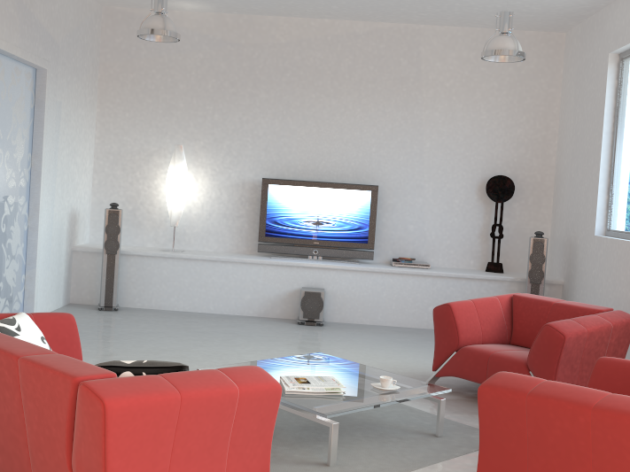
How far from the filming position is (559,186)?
9136 millimetres

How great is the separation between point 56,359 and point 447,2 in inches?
248

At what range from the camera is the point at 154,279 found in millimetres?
8857

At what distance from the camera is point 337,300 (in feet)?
29.0

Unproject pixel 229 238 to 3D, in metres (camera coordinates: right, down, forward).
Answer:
(-1.02, 0.03, 9.43)

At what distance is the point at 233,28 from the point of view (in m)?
9.28

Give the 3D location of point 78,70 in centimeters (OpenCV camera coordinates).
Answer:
(-261, -183, 856)

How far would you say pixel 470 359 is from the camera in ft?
18.9

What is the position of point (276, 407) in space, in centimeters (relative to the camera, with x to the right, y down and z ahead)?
(-16, 74, 338)

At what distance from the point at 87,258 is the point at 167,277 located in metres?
0.94

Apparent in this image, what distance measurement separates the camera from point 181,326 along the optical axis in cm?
795

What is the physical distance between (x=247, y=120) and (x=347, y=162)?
51.0 inches

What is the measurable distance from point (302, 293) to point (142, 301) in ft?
6.10

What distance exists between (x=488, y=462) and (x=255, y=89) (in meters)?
6.50

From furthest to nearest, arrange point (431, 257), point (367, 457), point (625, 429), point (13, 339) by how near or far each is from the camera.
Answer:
point (431, 257) > point (367, 457) > point (13, 339) > point (625, 429)

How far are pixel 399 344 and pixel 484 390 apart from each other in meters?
4.21

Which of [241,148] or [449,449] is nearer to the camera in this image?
[449,449]

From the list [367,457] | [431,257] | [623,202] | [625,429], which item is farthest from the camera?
[431,257]

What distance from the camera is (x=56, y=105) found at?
7.94m

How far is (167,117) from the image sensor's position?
9.35 m

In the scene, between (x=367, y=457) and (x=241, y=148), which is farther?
(x=241, y=148)

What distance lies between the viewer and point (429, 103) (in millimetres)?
9311

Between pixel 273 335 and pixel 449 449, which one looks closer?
pixel 449 449
